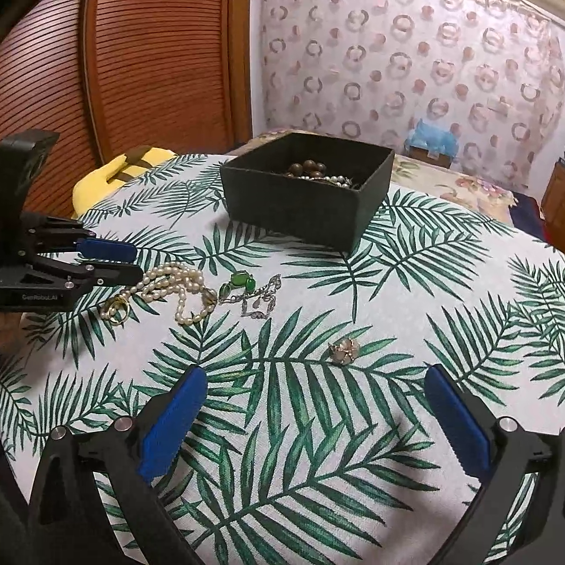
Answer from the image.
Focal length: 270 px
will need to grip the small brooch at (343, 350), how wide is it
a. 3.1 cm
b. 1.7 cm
b. 1.7 cm
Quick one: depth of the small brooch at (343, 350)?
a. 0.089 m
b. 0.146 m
b. 0.146 m
